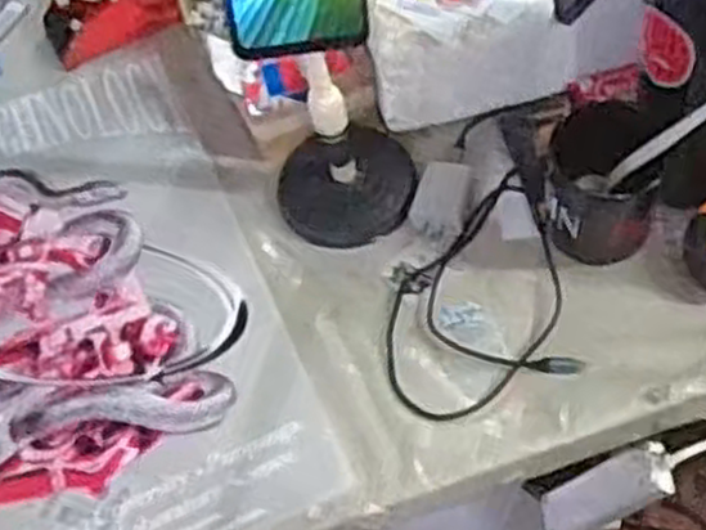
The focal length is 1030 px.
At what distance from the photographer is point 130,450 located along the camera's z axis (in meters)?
0.729

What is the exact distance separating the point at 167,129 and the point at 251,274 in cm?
17.7

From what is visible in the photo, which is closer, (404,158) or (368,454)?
(368,454)

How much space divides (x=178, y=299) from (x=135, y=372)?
6.3 cm

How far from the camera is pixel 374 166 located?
0.804 metres

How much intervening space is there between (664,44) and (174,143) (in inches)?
16.81

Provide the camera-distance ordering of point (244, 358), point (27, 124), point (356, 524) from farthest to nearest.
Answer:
point (27, 124), point (244, 358), point (356, 524)

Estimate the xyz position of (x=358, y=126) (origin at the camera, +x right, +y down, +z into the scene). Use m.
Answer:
(0.005, -0.110, 0.817)

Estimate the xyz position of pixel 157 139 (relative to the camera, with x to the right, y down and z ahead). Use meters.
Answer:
(-0.164, -0.107, 0.887)

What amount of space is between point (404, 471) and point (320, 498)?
0.057m

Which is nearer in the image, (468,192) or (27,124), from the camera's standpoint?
(468,192)

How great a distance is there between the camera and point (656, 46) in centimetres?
63.8

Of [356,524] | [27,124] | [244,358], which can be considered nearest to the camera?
[356,524]

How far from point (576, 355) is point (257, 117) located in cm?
32.4

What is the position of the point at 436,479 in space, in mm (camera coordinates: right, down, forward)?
(57, 142, 685)

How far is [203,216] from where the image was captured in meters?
0.832

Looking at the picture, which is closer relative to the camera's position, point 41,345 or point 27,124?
point 41,345

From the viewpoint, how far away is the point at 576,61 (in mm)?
817

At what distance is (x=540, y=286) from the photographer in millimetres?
746

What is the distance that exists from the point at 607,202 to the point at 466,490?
0.728 ft

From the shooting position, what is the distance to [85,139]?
35.51 inches

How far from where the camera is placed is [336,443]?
69.8 cm

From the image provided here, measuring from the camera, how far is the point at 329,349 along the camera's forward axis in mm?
744
